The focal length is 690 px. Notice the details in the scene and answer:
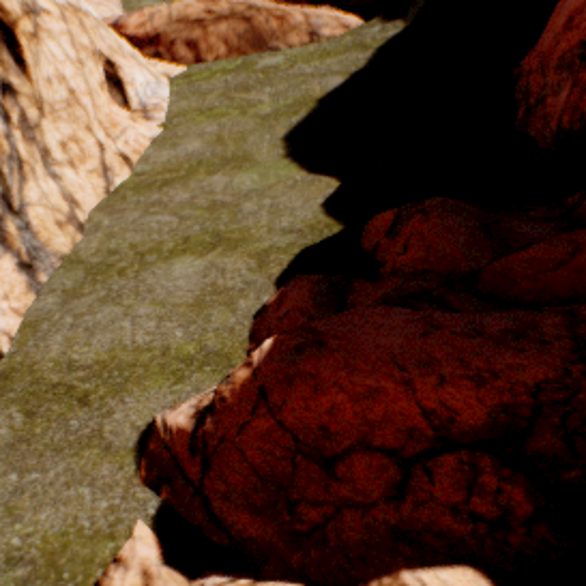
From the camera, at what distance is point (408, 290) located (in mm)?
8687

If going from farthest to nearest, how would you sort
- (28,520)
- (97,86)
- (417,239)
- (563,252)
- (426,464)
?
(97,86) > (417,239) > (563,252) > (28,520) > (426,464)

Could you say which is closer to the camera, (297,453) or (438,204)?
(297,453)

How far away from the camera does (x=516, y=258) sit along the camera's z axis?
8.50m

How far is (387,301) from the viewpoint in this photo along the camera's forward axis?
27.0 feet

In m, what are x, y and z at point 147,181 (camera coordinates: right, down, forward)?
(-2.93, -2.13, 14.07)

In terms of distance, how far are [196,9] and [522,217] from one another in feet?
45.9

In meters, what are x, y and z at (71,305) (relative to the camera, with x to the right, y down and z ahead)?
(-3.42, 0.26, 10.60)

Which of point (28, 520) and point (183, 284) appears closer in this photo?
point (28, 520)

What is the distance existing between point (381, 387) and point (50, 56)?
9847 millimetres

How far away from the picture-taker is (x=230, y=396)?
7315 mm

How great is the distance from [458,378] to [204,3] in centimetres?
1753

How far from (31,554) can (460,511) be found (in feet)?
14.4

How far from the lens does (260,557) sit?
6.52 meters

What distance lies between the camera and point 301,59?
19105 millimetres

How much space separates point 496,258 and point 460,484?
353cm

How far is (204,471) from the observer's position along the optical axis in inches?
283

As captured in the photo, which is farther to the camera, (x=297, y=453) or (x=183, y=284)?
(x=183, y=284)

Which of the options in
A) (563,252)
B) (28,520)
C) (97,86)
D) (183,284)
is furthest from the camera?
(97,86)

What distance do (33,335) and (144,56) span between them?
12437mm

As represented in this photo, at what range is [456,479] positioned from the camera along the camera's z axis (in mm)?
6333

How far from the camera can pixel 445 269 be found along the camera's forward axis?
8974 millimetres

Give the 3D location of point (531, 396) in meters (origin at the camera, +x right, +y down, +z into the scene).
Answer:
(2.17, 0.97, 6.23)
